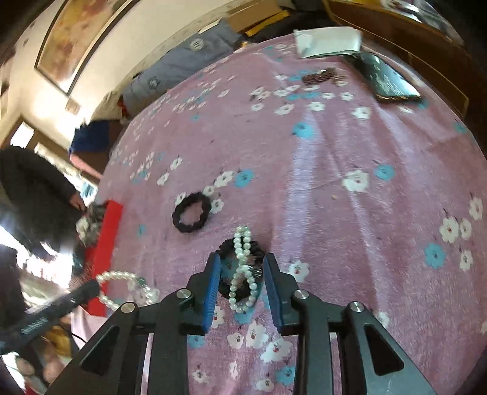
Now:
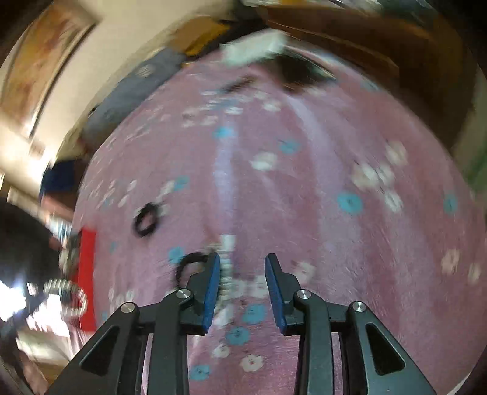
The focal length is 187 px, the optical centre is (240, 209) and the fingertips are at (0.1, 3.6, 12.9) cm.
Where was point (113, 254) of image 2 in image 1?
[141, 238]
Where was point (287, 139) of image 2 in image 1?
[381, 160]
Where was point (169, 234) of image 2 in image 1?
[220, 237]
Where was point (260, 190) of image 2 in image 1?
[347, 217]
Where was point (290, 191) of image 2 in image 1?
[382, 228]
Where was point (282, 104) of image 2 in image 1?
[372, 114]
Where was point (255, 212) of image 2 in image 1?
[338, 241]
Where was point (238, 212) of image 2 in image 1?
[316, 235]
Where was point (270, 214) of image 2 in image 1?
[354, 249]
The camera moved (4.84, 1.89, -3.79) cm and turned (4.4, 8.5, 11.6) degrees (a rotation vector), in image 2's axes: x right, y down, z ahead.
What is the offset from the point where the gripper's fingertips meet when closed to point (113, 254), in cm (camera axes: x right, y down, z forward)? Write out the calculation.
Match in image 1: (141, 238)
Lens distortion: too large to triangulate
Estimated depth ≈ 26.8 cm
Right of the camera ≈ -22.6 cm
Down from the camera ≈ 8.0 cm
From the fingertips = (right, down, depth) − fingertips = (-22.6, 8.0, 26.8) − (0.1, 3.6, 12.9) = (-22.7, 4.4, 13.9) cm
Between the fingers? no
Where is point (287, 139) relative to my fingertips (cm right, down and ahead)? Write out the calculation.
Match in image 1: (381, 160)
Lens distortion: too large to triangulate
Estimated depth ≈ 19.3 cm
Right of the camera ≈ 5.2 cm
Down from the camera ≈ -7.8 cm
From the fingertips = (right, down, depth) − fingertips = (5.2, -7.8, 19.3) − (0.1, 3.6, 12.9) = (5.1, -11.4, 6.4) cm
Between the fingers? no
